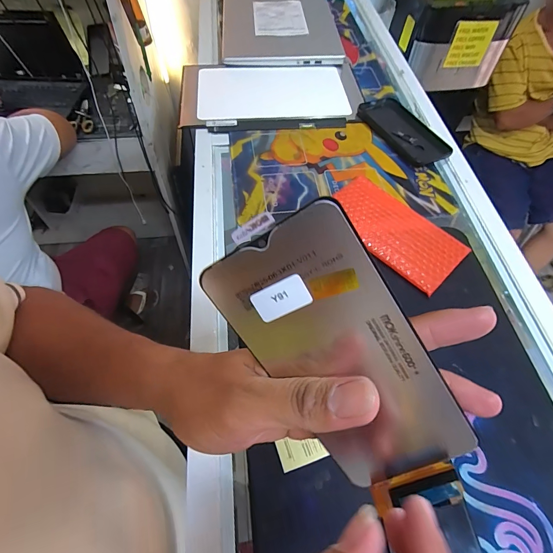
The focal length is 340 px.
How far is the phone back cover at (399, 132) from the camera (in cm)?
53.6
